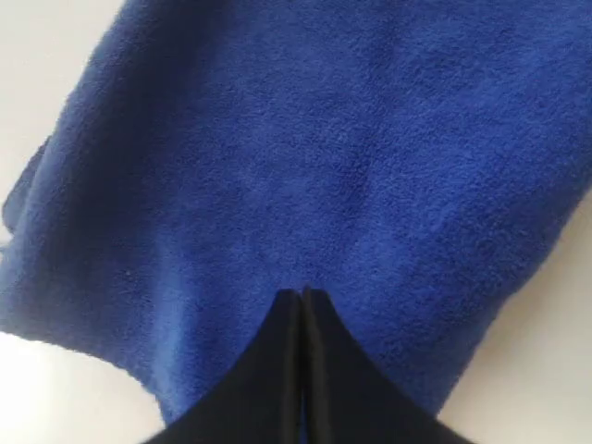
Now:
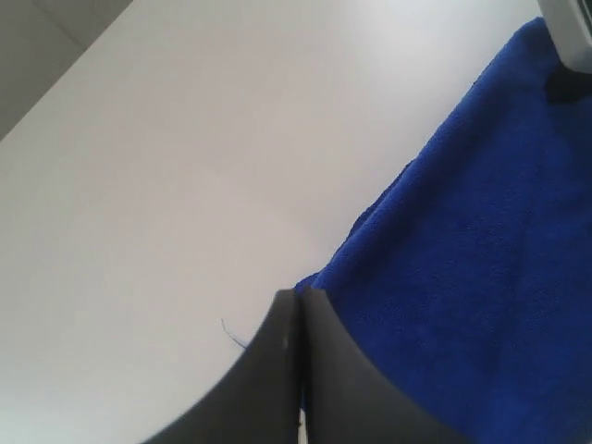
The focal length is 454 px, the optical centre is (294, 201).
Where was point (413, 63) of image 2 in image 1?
out of view
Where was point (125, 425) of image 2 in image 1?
out of view
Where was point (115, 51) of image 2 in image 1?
out of view
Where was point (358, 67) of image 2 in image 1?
out of view
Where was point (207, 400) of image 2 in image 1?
on the gripper
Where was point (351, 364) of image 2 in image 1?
on the gripper
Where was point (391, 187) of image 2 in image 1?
out of view
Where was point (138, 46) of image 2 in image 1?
out of view
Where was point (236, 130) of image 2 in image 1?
out of view
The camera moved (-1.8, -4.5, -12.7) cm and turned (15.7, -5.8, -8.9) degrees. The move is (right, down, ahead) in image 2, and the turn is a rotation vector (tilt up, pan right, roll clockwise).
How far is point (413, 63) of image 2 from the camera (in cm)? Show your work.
Match in image 1: out of view, so can't triangulate
Estimated depth ≈ 35.5 cm
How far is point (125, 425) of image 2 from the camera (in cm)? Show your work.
Match in image 1: out of view, so can't triangulate
Estimated depth ≈ 31.3 cm
